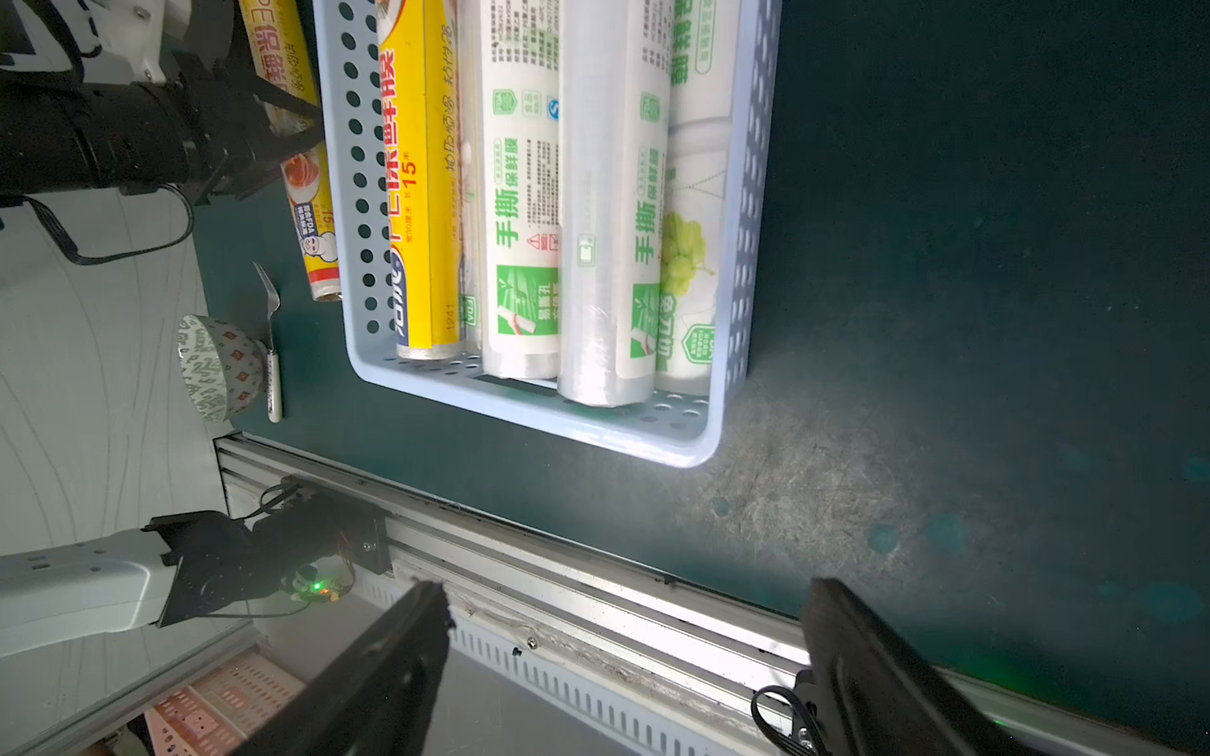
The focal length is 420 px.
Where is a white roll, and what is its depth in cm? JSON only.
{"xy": [615, 56], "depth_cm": 16.3}
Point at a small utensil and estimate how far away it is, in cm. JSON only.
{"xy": [271, 290], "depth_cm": 48.1}
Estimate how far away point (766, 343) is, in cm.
23.6
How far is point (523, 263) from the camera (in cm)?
19.8
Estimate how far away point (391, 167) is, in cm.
23.2
